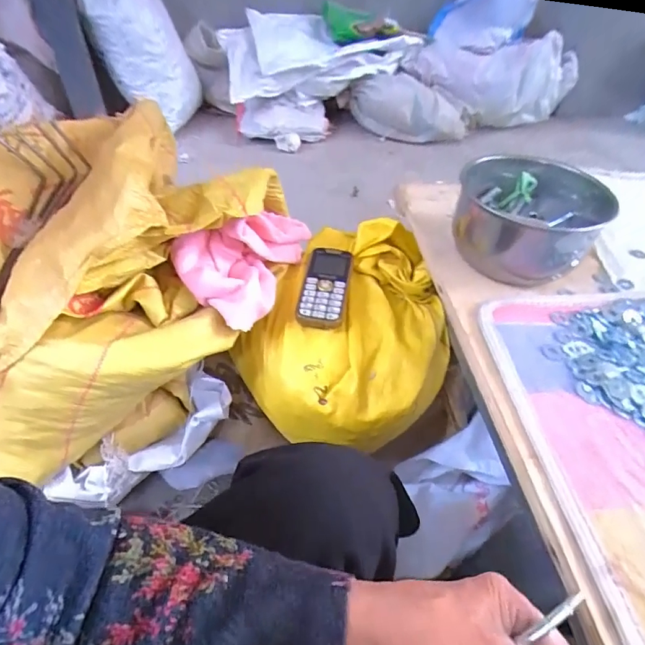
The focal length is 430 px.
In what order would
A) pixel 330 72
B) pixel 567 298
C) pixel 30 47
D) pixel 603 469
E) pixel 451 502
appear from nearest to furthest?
pixel 603 469 < pixel 567 298 < pixel 451 502 < pixel 30 47 < pixel 330 72

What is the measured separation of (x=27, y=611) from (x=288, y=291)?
0.403 metres

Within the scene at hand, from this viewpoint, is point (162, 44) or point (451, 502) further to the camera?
point (162, 44)

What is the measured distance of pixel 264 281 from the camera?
0.519 meters

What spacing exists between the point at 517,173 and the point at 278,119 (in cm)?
148.7

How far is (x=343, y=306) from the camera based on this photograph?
52.4 cm

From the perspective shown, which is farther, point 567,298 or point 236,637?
point 567,298

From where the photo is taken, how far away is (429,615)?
235 millimetres

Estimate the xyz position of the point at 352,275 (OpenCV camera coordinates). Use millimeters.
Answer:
(42, -65, 591)

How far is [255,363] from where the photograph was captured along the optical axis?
0.526 metres

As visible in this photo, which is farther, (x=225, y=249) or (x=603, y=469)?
(x=225, y=249)

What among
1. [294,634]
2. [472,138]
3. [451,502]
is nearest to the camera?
[294,634]

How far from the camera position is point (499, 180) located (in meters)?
0.556

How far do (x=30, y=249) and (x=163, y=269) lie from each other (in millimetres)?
133

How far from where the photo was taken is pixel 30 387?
431 mm

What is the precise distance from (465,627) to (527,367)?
0.821 ft

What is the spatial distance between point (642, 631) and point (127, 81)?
1.983 metres

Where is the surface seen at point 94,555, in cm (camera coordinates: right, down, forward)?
(-14.5, 14.8, 27.1)

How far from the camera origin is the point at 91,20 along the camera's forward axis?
51.88 inches

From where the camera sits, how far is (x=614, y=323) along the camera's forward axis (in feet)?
1.477

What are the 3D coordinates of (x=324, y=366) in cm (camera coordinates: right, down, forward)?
(0.2, 5.0, 49.3)

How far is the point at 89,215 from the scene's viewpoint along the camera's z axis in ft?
1.356

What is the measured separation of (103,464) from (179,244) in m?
0.280
